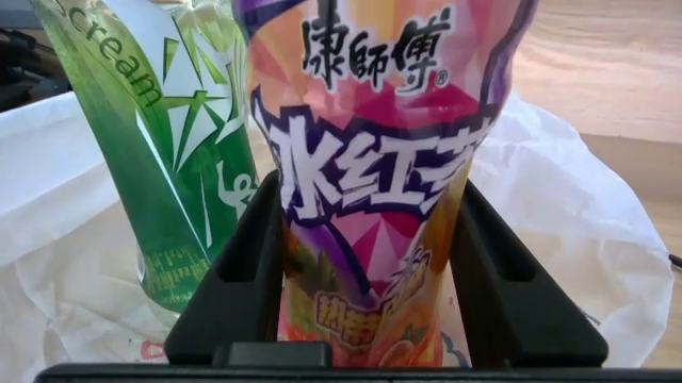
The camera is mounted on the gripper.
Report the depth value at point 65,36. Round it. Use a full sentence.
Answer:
The estimated depth of point 65,36 from the camera is 0.09 meters.
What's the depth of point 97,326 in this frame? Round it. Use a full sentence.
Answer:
The camera is separated from point 97,326 by 0.17 meters.
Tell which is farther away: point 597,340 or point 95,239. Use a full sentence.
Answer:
Checking point 597,340 against point 95,239, the farther from the camera turns out to be point 95,239.
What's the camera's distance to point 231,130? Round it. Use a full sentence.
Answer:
Point 231,130 lies at roughly 0.13 meters from the camera.
